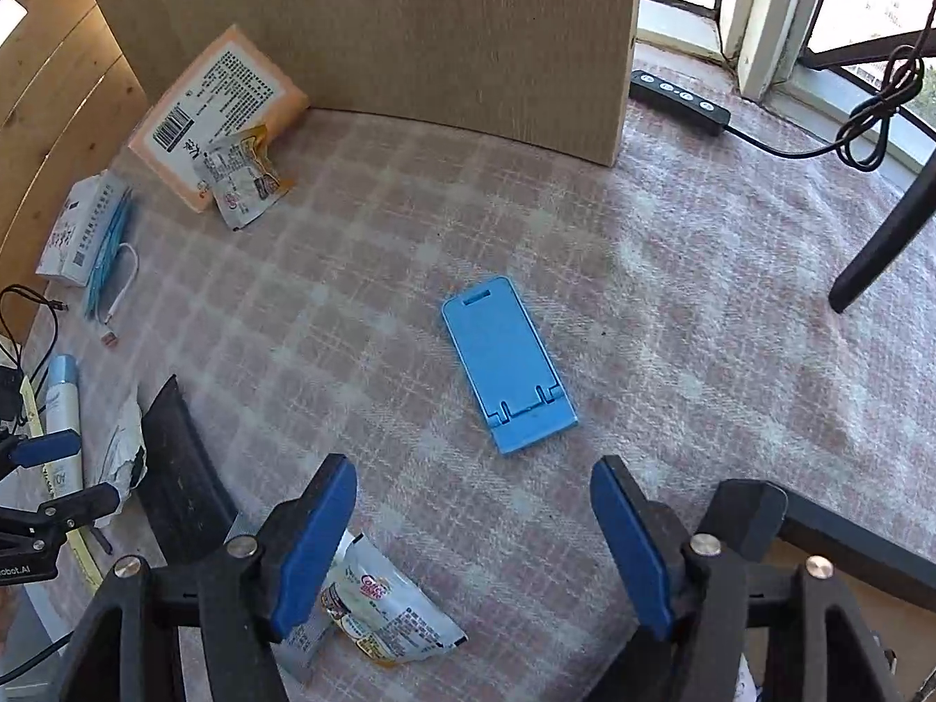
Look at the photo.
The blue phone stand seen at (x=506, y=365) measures 0.037 metres across.
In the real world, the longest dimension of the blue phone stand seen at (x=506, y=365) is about 0.076 metres.
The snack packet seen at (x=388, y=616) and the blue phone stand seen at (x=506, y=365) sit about 0.120 metres from each other.
